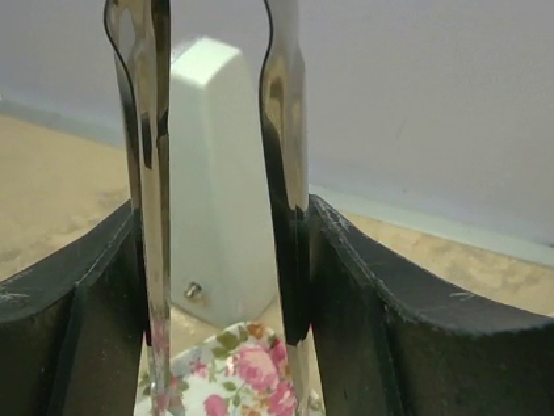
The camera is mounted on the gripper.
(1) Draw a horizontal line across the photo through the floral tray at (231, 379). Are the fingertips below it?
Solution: Nope.
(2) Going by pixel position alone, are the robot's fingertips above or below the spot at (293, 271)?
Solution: Above.
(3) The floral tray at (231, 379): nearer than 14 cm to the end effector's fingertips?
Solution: Nope.
